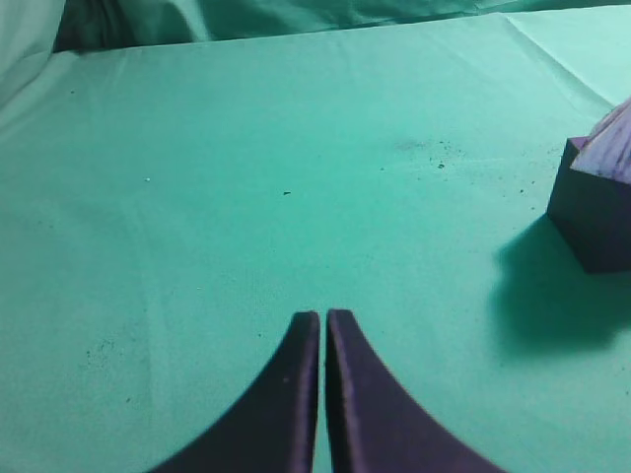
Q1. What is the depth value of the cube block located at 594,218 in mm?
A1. 297

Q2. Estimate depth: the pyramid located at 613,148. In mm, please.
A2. 273

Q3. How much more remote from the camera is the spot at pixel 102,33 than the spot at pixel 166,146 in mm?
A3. 211

